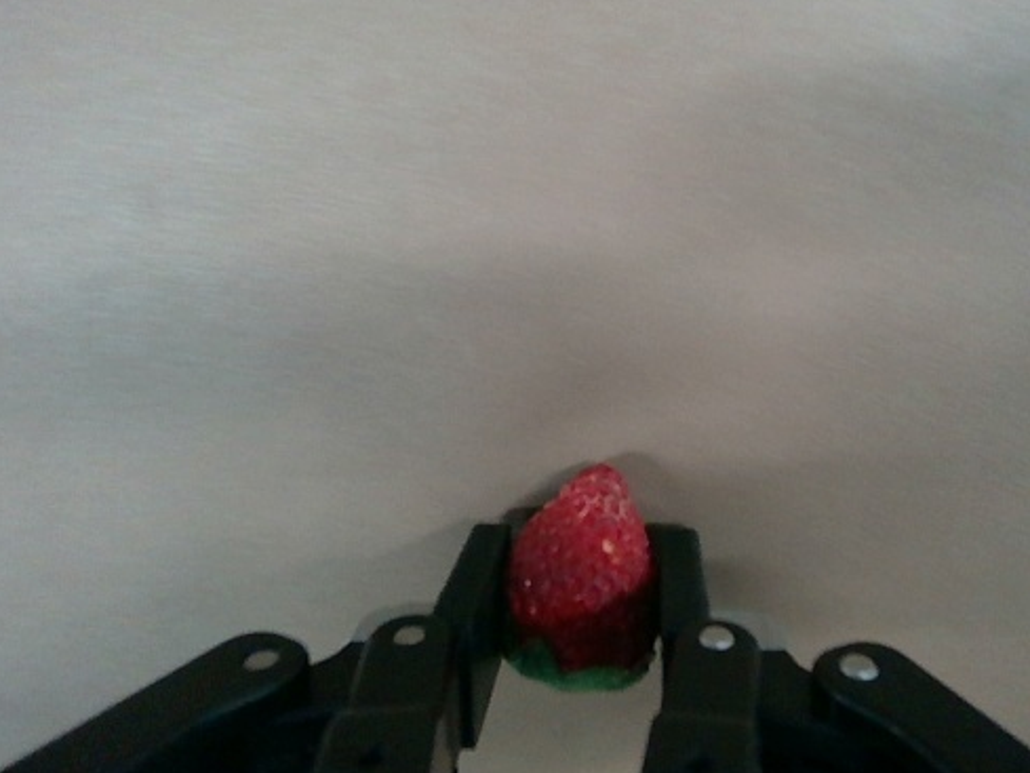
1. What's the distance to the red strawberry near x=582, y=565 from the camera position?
approx. 13.6 centimeters
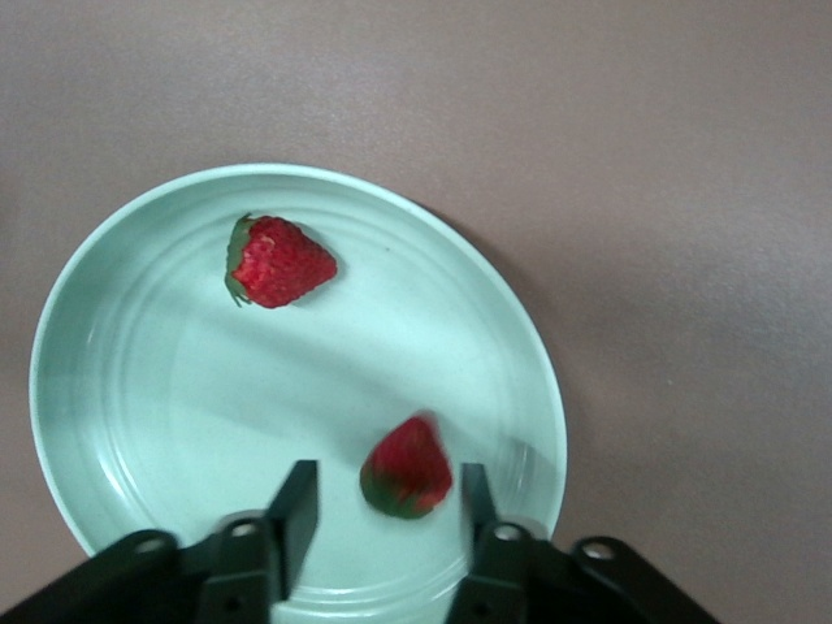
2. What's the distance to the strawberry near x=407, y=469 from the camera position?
approx. 17.8 centimeters
